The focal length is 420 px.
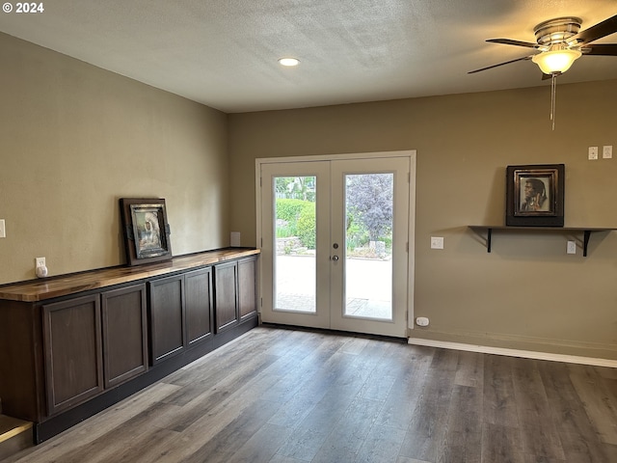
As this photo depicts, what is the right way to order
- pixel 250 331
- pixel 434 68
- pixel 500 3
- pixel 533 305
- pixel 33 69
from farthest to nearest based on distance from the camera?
pixel 250 331 → pixel 533 305 → pixel 434 68 → pixel 33 69 → pixel 500 3

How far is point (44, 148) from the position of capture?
303 cm

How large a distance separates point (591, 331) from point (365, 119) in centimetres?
306

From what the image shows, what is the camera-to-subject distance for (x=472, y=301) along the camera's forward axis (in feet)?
14.1

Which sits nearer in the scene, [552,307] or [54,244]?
[54,244]

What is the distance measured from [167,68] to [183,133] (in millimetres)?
1062

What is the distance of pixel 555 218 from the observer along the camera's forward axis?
392 centimetres

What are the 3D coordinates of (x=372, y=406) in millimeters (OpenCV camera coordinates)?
(478, 1303, 3113)

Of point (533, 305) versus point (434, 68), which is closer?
point (434, 68)

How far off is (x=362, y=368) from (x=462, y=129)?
257 cm

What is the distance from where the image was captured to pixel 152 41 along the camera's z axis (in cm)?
291

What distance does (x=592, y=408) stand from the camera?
3.07 metres

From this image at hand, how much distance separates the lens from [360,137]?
15.3 feet

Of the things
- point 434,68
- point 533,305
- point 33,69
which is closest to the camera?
point 33,69

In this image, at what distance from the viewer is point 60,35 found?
110 inches

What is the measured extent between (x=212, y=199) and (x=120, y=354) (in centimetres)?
226

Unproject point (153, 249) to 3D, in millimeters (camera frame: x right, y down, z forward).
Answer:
(-1462, 169, 3949)

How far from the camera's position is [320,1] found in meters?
2.34

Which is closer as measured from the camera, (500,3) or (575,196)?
(500,3)

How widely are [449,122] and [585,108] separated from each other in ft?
3.91

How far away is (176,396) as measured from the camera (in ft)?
10.8

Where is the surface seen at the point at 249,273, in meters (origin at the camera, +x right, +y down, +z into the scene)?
(-0.71, 0.50, 5.01)

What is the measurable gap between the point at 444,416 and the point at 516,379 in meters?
1.03
